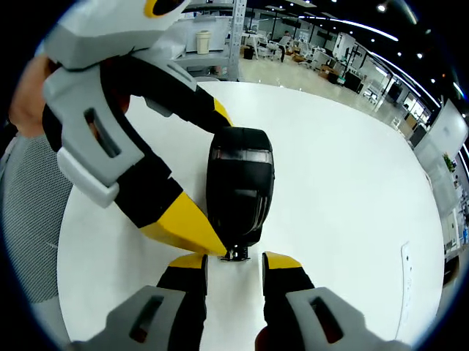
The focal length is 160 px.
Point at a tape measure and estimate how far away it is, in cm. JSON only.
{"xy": [239, 183], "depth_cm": 9.0}
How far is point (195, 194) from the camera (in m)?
0.168
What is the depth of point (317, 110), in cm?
31.5
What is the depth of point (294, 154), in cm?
21.7
